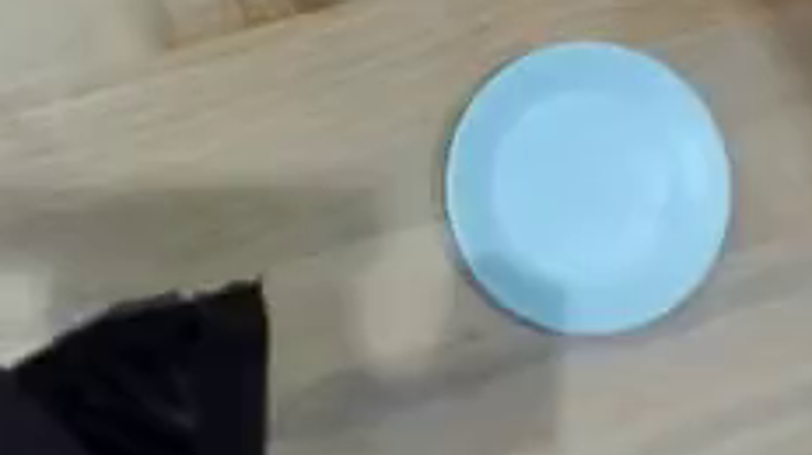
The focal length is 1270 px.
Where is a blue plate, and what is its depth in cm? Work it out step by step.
Location: (593, 176)
Edge pixels: (588, 43), (588, 330)
Span in pixels = 330 - 43 = 287 px
Physical span ~ 11.3 cm
Distance from the camera = focal length * physical span / span in pixels = 1270 * 11.3 / 287 = 50.0 cm
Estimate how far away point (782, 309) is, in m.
0.51
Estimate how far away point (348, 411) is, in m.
0.49
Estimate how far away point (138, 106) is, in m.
0.49
